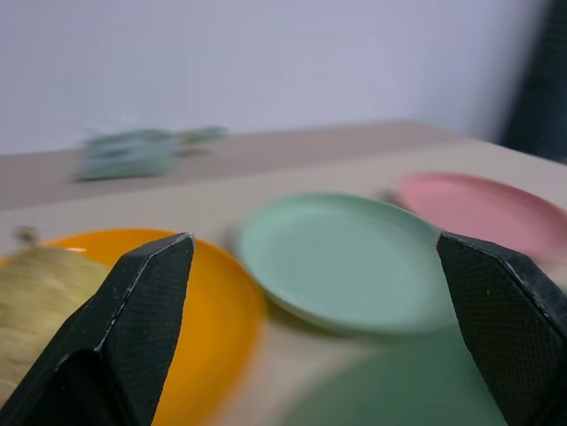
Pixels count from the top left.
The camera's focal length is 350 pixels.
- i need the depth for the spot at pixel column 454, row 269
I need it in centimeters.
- I'd estimate 9.1cm.
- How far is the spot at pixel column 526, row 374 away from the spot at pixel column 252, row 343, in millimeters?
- 164mm or so.
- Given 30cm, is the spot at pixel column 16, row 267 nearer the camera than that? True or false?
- true
